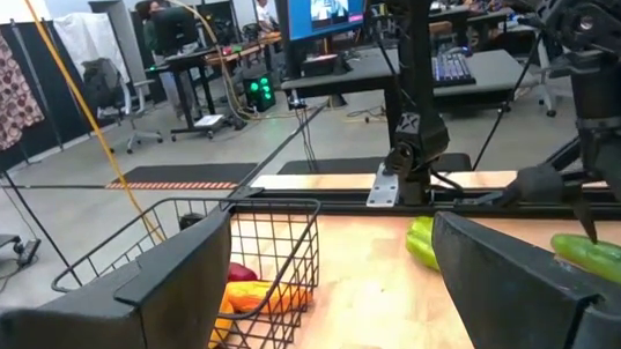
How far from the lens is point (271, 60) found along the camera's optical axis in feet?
18.12

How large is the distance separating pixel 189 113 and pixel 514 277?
16.748 ft

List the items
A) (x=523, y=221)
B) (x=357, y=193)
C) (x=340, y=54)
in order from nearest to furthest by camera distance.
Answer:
(x=523, y=221), (x=357, y=193), (x=340, y=54)

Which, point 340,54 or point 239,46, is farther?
point 239,46

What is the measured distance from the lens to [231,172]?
3.42 m

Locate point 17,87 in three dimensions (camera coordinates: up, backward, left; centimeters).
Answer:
(113.2, -467.9, 379.5)

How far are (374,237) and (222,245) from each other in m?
0.55

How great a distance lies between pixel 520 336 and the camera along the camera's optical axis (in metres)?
0.07

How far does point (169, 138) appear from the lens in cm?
488.7

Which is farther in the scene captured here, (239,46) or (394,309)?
(239,46)

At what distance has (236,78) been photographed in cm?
533.1

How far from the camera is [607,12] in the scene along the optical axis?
35.7 centimetres

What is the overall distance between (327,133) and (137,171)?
6.769 feet

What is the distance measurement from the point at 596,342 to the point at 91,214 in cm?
361.6

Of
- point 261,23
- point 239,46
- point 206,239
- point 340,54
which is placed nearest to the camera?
point 206,239

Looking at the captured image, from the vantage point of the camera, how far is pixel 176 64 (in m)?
4.44

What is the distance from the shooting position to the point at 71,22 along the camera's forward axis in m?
5.20

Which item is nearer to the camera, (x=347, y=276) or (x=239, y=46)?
(x=347, y=276)

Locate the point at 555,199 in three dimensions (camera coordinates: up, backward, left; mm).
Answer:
(-28, -432, -278)

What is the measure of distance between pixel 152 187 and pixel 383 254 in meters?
3.26

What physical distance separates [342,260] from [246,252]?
0.17 m

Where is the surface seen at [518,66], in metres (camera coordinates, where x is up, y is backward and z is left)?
(0.373, -1.301, -0.717)

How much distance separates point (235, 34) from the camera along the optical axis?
5.24 metres
